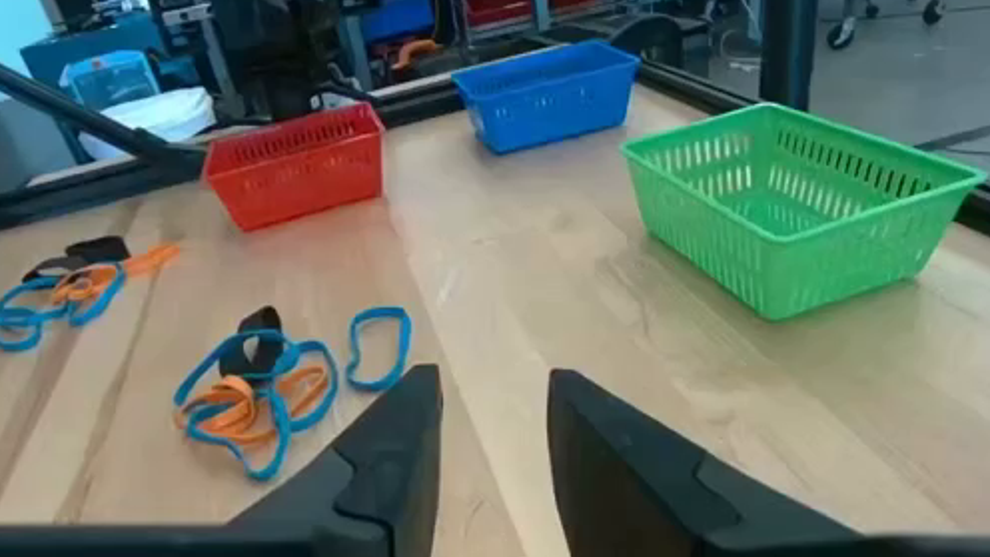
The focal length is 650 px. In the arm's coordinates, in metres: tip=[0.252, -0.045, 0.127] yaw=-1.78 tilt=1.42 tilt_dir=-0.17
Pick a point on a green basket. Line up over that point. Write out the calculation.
Green basket: at (801, 206)
Going straight down, the gripper lands: below the image
Offset right in the image ≈ 0.189 m
Offset up in the image ≈ 0.290 m
Image right, in the arm's axes = (cos(yaw), sin(yaw)) = (cos(-1.78), sin(-1.78)) = (-0.208, -0.978)
Image up, in the arm's axes = (-sin(yaw), cos(yaw)) = (0.978, -0.208)
Move = offset right · image right + offset up · image up = 0.189 · (-0.208, -0.978) + 0.290 · (0.978, -0.208) = (0.244, -0.245) m
Goal = tip + move = (0.252, -0.045) + (0.244, -0.245) = (0.496, -0.290) m
Distance to move = √(0.244² + (-0.245)²) = 0.346 m
Lined up before the move (within 0.02 m)? 0.346 ≥ 0.02, so no
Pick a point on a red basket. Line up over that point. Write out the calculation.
Red basket: at (296, 168)
Going straight down, the gripper lands: below the image
Offset right in the image ≈ -0.150 m
Offset up in the image ≈ 0.417 m
Image right, in the arm's axes = (cos(yaw), sin(yaw)) = (cos(-1.78), sin(-1.78)) = (-0.208, -0.978)
Image up, in the arm's axes = (-sin(yaw), cos(yaw)) = (0.978, -0.208)
Move = offset right · image right + offset up · image up = -0.150 · (-0.208, -0.978) + 0.417 · (0.978, -0.208) = (0.439, 0.060) m
Goal = tip + move = (0.252, -0.045) + (0.439, 0.060) = (0.691, 0.015) m
Distance to move = √(0.439² + 0.060²) = 0.443 m
Lined up before the move (within 0.02 m)? 0.443 ≥ 0.02, so no
